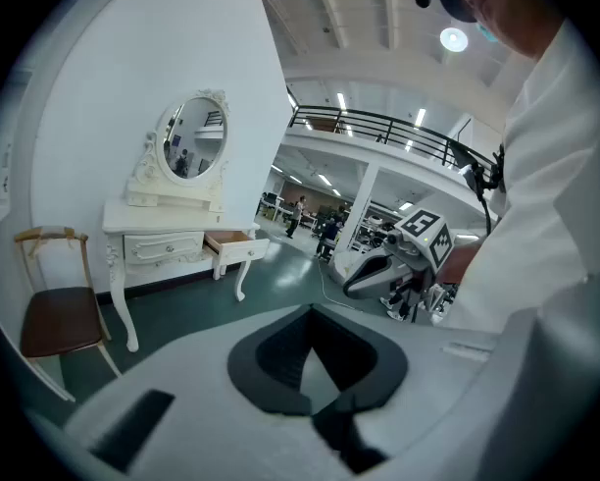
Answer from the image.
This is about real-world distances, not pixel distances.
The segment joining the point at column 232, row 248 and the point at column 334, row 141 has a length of 11 feet.
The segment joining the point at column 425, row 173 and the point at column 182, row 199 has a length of 13 feet.
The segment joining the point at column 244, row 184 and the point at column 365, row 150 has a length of 9 feet.
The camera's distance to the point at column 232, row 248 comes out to 3 feet.
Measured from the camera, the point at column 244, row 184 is 5 feet away.
